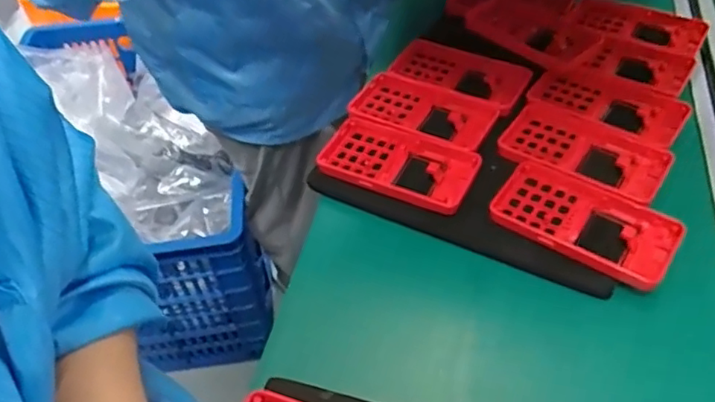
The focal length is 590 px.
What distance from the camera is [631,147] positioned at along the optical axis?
0.473m

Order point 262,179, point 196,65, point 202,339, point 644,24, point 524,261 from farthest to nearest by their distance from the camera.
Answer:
point 202,339
point 262,179
point 196,65
point 644,24
point 524,261

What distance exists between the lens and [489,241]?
431 millimetres

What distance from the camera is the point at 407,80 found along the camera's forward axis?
0.537 meters

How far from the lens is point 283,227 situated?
3.376 feet

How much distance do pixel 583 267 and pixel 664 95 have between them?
20.8 cm

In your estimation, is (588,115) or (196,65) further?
(196,65)

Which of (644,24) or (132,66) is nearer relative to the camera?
(644,24)

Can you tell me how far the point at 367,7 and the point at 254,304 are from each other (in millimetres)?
581

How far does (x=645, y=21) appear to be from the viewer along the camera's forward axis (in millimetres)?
599

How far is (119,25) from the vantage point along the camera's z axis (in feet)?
4.426

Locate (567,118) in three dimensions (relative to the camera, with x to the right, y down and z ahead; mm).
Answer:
(180, -70, 504)

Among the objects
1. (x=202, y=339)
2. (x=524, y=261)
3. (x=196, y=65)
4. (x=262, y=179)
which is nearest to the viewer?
(x=524, y=261)

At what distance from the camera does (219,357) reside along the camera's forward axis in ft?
3.858

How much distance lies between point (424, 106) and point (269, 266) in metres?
0.789

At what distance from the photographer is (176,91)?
0.714 metres

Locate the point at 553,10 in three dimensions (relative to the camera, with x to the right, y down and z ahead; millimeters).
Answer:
(200, -195, 602)

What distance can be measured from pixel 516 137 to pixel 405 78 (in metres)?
0.116

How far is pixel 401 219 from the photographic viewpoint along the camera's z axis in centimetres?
45.3

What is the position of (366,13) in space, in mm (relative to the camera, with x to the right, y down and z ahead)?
(10, -226, 710)

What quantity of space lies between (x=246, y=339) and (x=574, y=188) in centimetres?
84.0

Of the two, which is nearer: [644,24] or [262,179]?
[644,24]

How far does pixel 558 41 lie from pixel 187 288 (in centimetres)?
71.9
